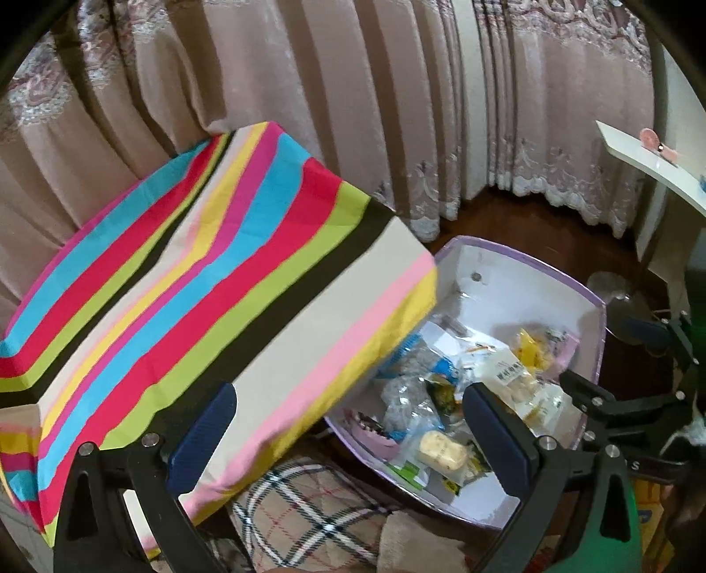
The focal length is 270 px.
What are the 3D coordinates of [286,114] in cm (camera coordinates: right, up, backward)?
(-13.8, 41.6, -48.5)

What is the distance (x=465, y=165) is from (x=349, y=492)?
1.344 metres

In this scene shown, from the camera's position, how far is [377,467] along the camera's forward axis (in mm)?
193

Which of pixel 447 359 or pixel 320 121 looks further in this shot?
pixel 320 121

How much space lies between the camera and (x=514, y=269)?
34.1cm

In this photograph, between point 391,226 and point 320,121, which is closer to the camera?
point 391,226

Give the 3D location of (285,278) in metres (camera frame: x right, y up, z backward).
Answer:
(-0.075, 0.029, -0.316)

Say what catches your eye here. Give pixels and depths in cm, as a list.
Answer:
- plaid cushion [309,507]: 18.9 cm
- counter [221,287]: 33.8 cm
- pale cake packet [441,450]: 24.4 cm

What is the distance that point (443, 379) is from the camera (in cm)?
30.2

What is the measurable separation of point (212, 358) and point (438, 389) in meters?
0.258

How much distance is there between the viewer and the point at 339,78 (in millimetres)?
505

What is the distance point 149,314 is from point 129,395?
0.143 meters

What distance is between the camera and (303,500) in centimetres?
19.5

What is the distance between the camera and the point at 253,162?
1.215 feet

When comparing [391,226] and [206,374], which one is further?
[391,226]

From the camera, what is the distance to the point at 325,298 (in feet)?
0.931

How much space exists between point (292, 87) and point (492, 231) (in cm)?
111.0

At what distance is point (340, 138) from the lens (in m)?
0.631
